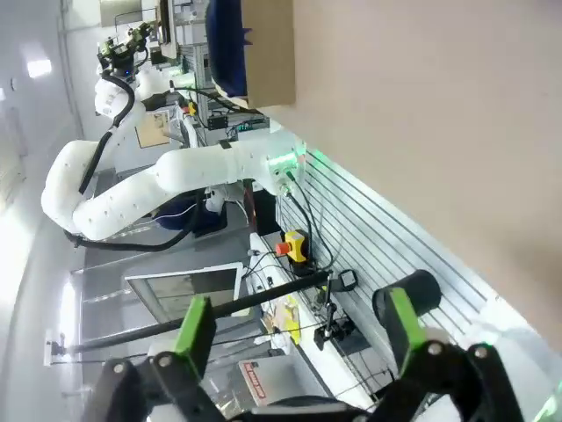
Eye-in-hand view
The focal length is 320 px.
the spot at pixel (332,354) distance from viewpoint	78 cm
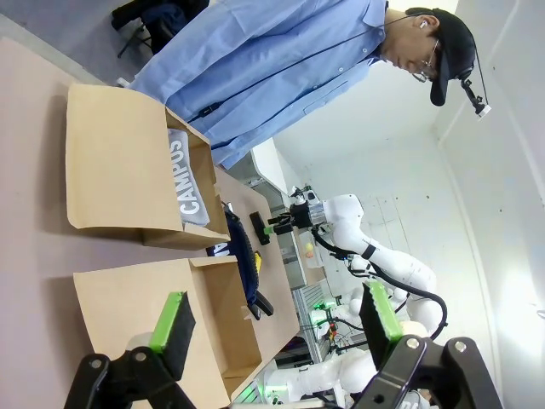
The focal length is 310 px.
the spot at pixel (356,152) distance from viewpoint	370 cm
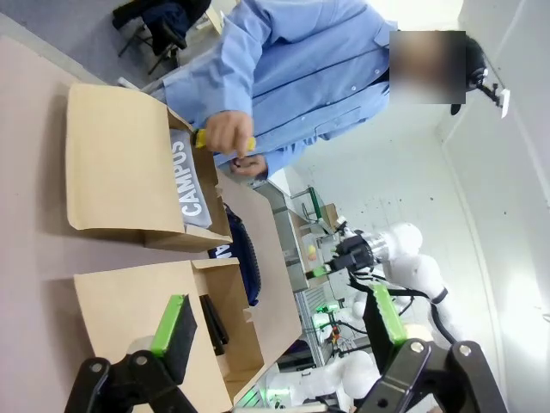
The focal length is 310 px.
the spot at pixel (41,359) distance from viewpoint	24 cm
